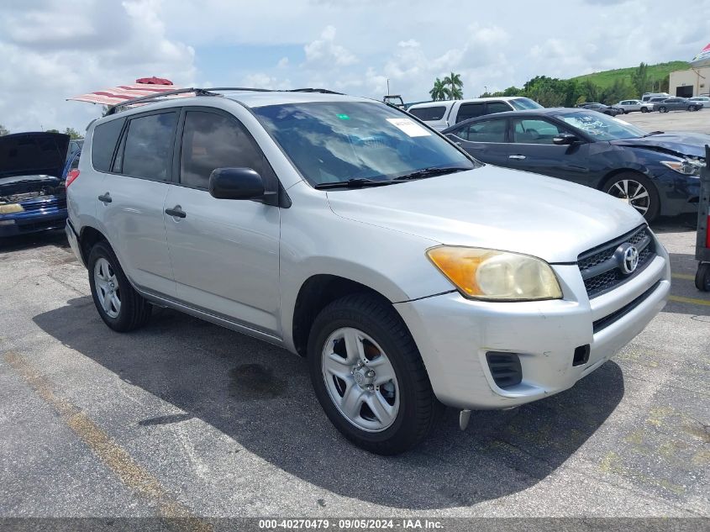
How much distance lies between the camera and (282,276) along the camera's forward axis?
10.8ft

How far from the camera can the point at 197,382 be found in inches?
161

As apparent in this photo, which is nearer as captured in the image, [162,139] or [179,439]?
[179,439]

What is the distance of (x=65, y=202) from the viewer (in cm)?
1001

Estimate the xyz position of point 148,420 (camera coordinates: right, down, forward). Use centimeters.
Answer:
(-120, 90, 360)

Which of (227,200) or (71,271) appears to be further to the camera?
(71,271)

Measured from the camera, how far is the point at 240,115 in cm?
372

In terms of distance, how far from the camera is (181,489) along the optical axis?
9.48ft

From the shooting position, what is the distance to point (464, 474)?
286cm

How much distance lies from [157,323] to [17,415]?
166 centimetres

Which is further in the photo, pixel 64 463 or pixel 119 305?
pixel 119 305

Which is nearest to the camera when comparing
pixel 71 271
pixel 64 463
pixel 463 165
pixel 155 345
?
pixel 64 463

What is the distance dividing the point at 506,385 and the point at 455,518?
586 mm

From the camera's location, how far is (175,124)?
14.0 feet

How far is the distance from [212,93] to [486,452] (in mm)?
2892

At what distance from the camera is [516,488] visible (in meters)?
2.72

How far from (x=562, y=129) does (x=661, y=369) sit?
5360 millimetres

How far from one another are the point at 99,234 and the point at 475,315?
372cm

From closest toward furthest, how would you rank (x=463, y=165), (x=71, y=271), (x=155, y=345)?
(x=463, y=165) → (x=155, y=345) → (x=71, y=271)

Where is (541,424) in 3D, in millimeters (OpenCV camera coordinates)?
(976, 826, 3244)

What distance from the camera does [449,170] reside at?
386cm

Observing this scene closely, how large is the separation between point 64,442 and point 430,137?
2954 millimetres

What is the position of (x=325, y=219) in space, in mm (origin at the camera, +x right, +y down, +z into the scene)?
(-147, -232, 3109)
